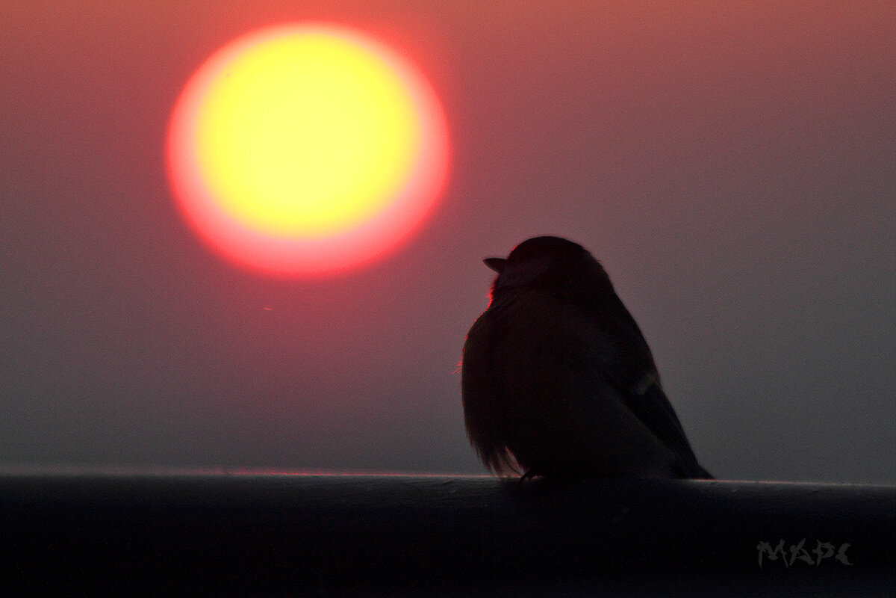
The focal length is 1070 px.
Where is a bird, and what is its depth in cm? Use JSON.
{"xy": [566, 376], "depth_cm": 31.3}
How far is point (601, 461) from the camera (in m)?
0.32
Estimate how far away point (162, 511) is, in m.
0.19
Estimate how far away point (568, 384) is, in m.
0.31
